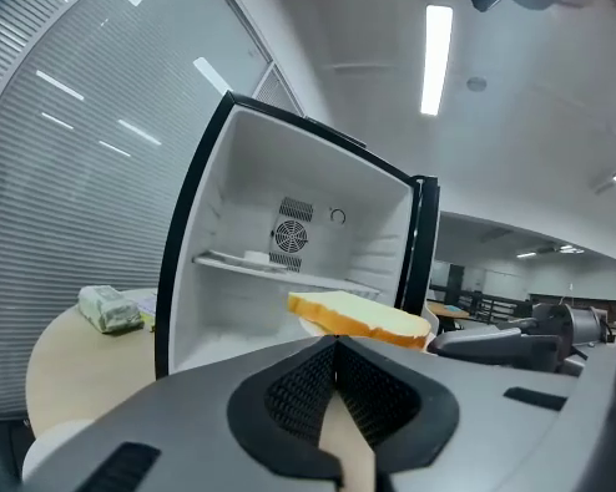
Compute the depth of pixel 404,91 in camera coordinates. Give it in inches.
Around 70.8 in.
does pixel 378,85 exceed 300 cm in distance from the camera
No.
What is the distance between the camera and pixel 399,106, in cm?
Around 206.5 cm.
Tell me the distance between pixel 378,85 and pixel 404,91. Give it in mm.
Around 346 mm.
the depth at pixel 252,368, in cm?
Around 7.3 cm.
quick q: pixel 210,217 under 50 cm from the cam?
Yes.
